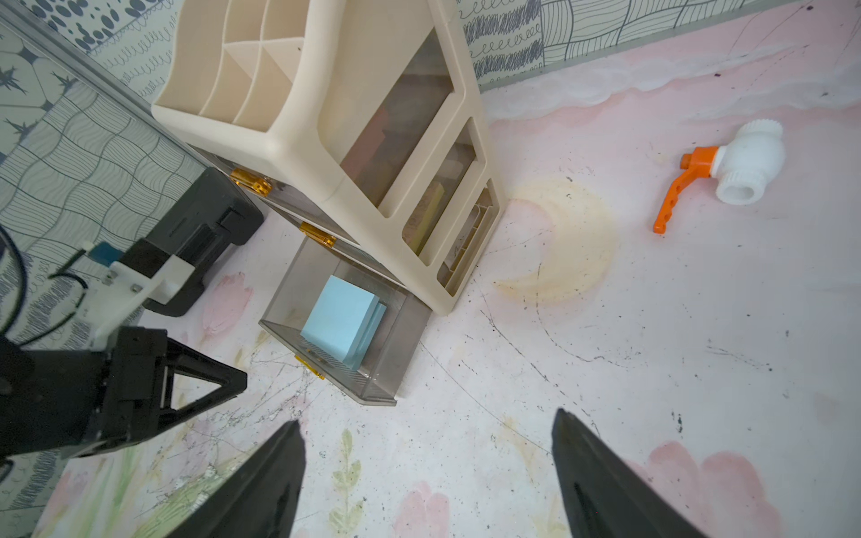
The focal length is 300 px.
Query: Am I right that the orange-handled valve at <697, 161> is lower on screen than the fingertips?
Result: No.
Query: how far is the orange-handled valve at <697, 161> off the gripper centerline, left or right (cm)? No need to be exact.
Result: 26 cm right.
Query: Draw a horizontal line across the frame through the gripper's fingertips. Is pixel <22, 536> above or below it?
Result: Below.
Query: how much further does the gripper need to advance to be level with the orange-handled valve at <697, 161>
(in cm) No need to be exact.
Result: 24 cm.
